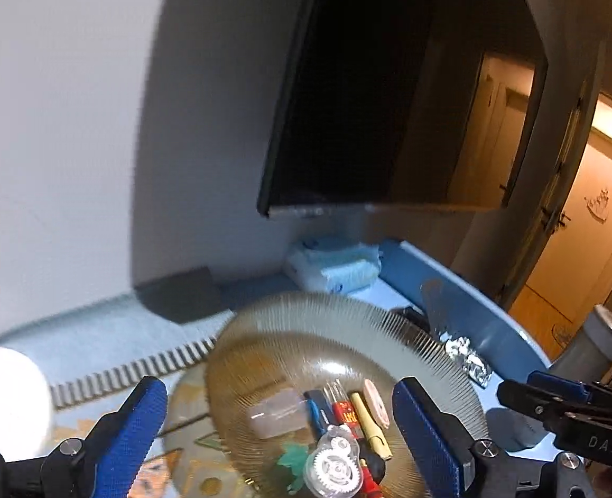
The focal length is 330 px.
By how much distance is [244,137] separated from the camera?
0.346m

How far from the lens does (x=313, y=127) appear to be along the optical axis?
0.269 m

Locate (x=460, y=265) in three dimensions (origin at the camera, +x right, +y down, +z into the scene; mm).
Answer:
(645, 54, 1250)

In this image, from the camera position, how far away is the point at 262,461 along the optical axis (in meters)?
0.213

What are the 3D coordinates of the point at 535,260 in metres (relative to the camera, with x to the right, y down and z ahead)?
(1.202, 0.013, 1.388)

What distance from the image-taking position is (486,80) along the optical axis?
17.54 inches

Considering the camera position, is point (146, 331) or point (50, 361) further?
point (146, 331)

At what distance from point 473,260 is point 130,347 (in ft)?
4.745

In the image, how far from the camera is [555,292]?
2749mm

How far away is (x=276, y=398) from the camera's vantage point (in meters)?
0.266

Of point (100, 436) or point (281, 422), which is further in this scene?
point (281, 422)

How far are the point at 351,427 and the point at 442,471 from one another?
234 mm

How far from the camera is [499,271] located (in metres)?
1.957

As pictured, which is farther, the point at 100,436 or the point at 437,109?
the point at 437,109

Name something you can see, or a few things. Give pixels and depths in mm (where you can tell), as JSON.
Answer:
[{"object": "ribbed amber glass plate", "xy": [280, 331]}, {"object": "red stick", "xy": [373, 484], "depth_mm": 203}, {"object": "pink eraser", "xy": [376, 402], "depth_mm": 297}, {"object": "clear box", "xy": [278, 415]}, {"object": "correction tape roller", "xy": [333, 468], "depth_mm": 201}]

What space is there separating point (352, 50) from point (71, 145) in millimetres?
260

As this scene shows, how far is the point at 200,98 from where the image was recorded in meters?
0.287

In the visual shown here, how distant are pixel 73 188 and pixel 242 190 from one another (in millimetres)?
196
